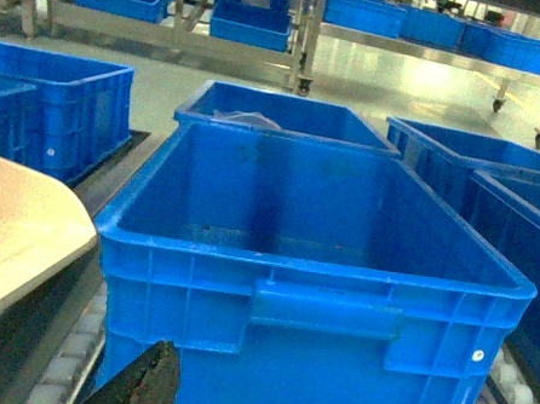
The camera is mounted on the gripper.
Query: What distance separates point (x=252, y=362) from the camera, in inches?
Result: about 13.7 inches
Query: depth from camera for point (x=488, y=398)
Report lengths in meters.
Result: about 0.443 meters
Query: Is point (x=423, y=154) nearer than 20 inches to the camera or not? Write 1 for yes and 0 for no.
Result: 0
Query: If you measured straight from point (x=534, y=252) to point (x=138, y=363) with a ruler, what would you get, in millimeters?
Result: about 597 millimeters
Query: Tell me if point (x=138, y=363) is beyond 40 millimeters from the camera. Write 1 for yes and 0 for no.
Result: 1
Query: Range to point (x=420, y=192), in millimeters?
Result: about 599 millimeters
